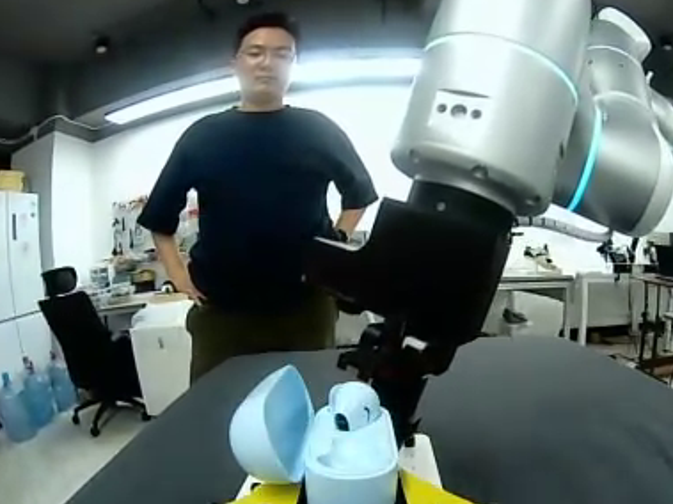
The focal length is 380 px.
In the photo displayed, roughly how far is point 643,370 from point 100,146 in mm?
5406

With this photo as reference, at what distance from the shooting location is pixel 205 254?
90.6 cm

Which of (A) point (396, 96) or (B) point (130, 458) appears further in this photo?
(A) point (396, 96)

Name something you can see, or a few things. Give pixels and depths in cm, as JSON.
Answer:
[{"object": "case", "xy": [350, 480], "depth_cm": 8.1}]

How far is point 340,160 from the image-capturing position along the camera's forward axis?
91.5 centimetres

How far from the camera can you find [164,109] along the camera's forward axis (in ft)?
9.909

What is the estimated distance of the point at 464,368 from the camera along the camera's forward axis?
1.734 feet

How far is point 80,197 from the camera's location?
3221mm

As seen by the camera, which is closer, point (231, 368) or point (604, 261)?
point (231, 368)

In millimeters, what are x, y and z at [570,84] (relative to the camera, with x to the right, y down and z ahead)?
(122, -100, 162)

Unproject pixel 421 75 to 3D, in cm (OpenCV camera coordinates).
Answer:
(4.5, -10.2, 19.1)

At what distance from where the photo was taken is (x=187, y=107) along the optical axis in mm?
3280

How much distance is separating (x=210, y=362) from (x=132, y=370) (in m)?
1.702

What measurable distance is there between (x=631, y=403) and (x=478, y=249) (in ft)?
1.191

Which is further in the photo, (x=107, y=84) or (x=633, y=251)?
(x=107, y=84)

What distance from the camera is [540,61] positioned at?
154 mm

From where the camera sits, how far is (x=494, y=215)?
0.178 m

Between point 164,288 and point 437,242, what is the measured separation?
3.302 meters
